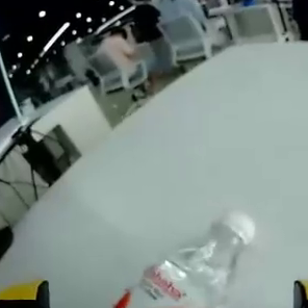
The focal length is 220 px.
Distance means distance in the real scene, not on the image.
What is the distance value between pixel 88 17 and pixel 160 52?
8.179 feet

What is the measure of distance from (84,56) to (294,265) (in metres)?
4.963

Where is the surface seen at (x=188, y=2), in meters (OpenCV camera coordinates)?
(0.356, -1.787, 2.110)

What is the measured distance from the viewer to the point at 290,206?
0.553 feet

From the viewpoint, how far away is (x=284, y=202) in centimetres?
17.5

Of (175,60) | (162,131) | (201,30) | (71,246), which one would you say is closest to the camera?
(71,246)

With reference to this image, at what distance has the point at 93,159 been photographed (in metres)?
0.438

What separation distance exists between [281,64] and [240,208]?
45.1 cm

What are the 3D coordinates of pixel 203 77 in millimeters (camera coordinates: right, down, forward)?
(132, -215, 576)

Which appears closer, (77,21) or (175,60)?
(175,60)

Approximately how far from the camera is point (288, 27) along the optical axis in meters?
1.894

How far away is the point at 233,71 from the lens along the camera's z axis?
0.531m

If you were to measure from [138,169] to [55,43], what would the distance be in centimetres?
478.9

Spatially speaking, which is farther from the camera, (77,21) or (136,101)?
(77,21)

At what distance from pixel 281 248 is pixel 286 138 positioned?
6.05 inches

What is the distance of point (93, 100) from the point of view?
6.027 ft

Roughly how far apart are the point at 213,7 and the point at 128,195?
326.6 cm

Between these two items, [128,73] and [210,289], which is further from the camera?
[128,73]

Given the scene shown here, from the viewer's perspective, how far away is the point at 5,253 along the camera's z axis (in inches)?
12.44

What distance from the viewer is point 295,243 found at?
0.140 m

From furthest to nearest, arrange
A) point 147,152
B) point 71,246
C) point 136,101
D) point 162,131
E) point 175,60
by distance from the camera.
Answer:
point 136,101
point 175,60
point 162,131
point 147,152
point 71,246

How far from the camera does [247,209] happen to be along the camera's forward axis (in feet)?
0.621

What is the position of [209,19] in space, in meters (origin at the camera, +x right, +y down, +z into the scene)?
(0.736, -1.963, 2.668)
